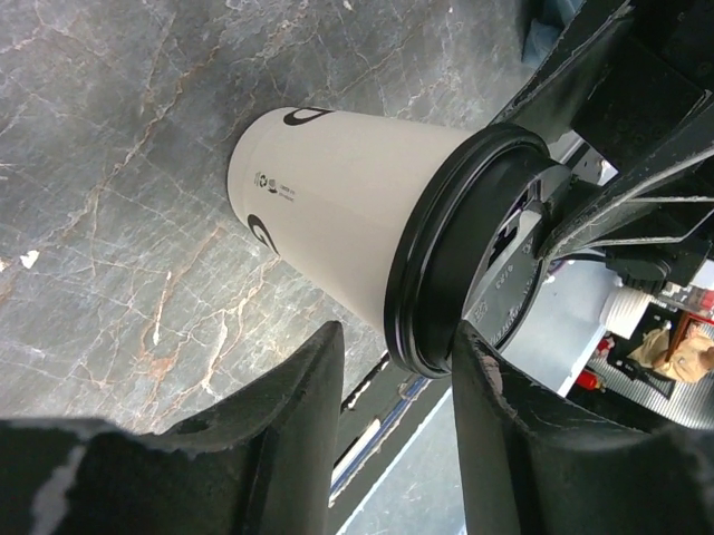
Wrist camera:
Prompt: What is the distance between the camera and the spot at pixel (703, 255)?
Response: 35.4 centimeters

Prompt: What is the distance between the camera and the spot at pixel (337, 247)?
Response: 15.7 centimeters

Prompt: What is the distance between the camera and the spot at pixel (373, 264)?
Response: 14.5 centimeters

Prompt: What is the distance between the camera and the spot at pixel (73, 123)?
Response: 16.2 centimeters

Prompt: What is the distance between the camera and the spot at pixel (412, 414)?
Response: 41.6 centimeters

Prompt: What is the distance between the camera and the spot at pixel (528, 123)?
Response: 19.4 centimeters

